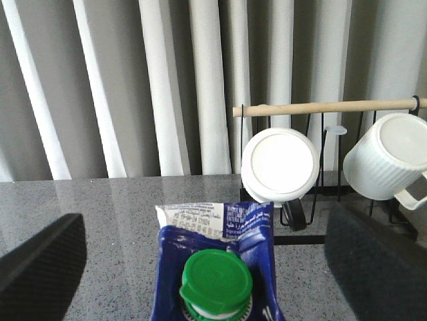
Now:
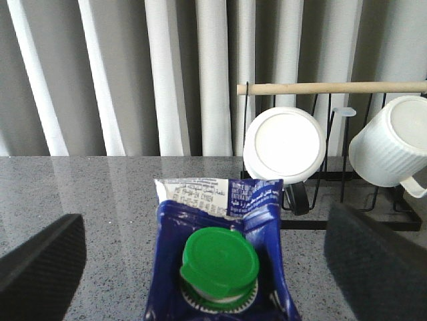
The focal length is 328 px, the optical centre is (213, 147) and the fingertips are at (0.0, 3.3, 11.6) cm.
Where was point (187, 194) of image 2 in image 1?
[186, 218]
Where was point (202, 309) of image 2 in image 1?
out of view
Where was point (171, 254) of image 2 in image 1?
[172, 275]
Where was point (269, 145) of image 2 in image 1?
[265, 164]
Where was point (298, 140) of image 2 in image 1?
[292, 159]
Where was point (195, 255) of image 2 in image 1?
[193, 276]
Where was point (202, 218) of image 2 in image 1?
[200, 241]
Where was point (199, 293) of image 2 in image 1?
[197, 311]
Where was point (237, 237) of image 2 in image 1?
[232, 257]
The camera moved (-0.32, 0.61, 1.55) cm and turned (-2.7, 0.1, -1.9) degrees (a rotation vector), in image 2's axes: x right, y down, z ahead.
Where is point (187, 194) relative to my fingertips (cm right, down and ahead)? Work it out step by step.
In image 1: (186, 218)
Lens distortion: small
With the camera's turn undone = (186, 218) rotated by (2.7, -0.1, 1.9) degrees = (184, 201)
Parallax in y = 201 - 194 = 7 px, too small to triangulate
Estimated depth ≈ 15.7 cm
Right of the camera = (x - centre x) * depth / focal length = (187 - 213) * 15.7 / 328 = -1.2 cm
Down from the camera = (y - centre y) * depth / focal length = (194 - 147) * 15.7 / 328 = 2.2 cm
From the fingertips = (right, down, depth) - fingertips = (-1.2, 2.2, 15.7) - (0.0, 3.3, 11.6) = (-1.2, -1.1, 4.1) cm
Between the fingers? no
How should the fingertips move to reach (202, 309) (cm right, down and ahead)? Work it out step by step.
In image 1: out of view, so can't triangulate
Estimated depth ≈ 12.4 cm
Right of the camera = (x - centre x) * depth / focal length = (202 - 213) * 12.4 / 328 = -0.4 cm
Down from the camera = (y - centre y) * depth / focal length = (309 - 147) * 12.4 / 328 = 6.1 cm
From the fingertips = (right, down, depth) - fingertips = (-0.4, 6.1, 12.4) - (0.0, 3.3, 11.6) = (-0.4, 2.8, 0.8) cm
Between the fingers? no
